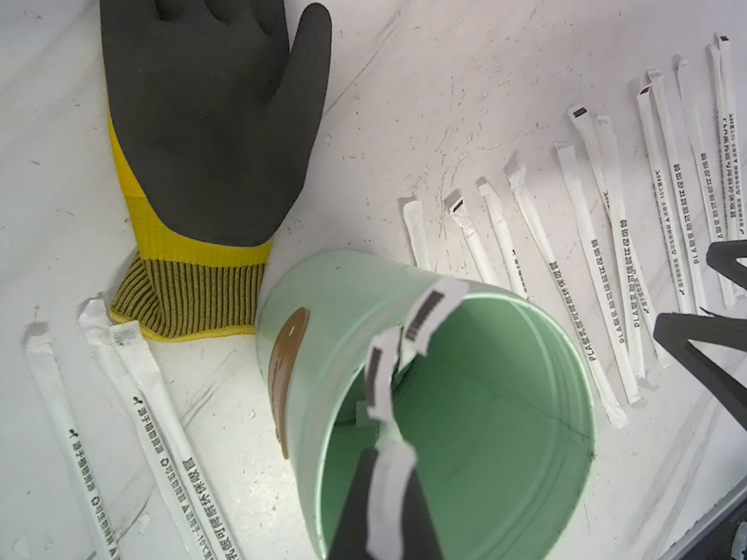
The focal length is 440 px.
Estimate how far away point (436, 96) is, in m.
0.31
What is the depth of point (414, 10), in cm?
30.1
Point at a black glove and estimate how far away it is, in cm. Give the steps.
Pixel: (213, 92)
Endpoints: (109, 100), (324, 92)
Size in pixels = √((324 - 109)² + (100 - 92)²) = 215 px
Physical size ≈ 10.8 cm
Distance from the camera = focal length × physical size / size in pixels = 440 × 10.8 / 215 = 22.1 cm
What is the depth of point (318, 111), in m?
0.25
